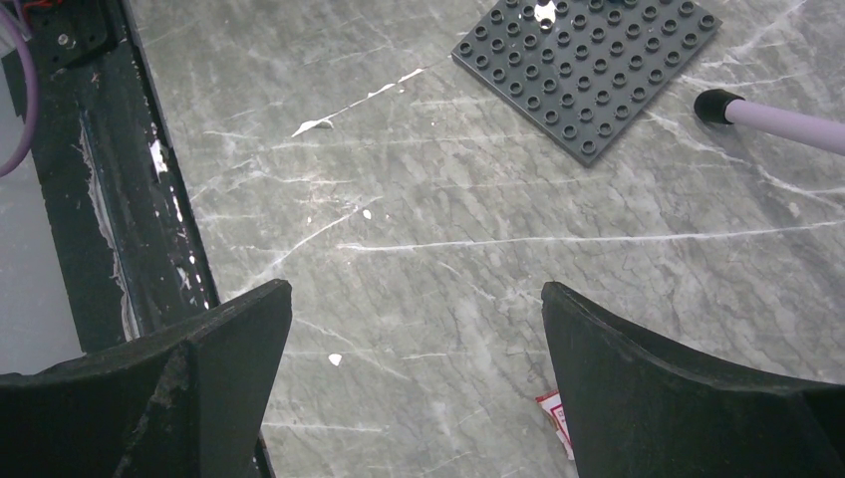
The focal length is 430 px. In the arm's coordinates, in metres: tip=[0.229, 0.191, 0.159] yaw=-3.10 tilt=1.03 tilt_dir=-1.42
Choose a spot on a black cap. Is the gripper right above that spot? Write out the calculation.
Black cap: at (713, 100)
Spot straight below the gripper: (464, 297)
Offset right in the picture: about 0.159 m
Offset up in the picture: about 0.119 m
Picture right, in the arm's axes = (cos(yaw), sin(yaw)) = (cos(-3.10), sin(-3.10)) = (-0.999, -0.042)
Picture up, in the arm's axes = (-sin(yaw), cos(yaw)) = (0.042, -0.999)
Move = offset right * picture right + offset up * picture up = 0.159 * (-0.999, -0.042) + 0.119 * (0.042, -0.999) = (-0.154, -0.126) m
Goal = tip + move = (0.229, 0.191) + (-0.154, -0.126) = (0.075, 0.065) m
Distance to move = sqrt((-0.154)^2 + (-0.126)^2) = 0.199 m
Lined up (within 0.02 m)? 0.199 >= 0.02, so no
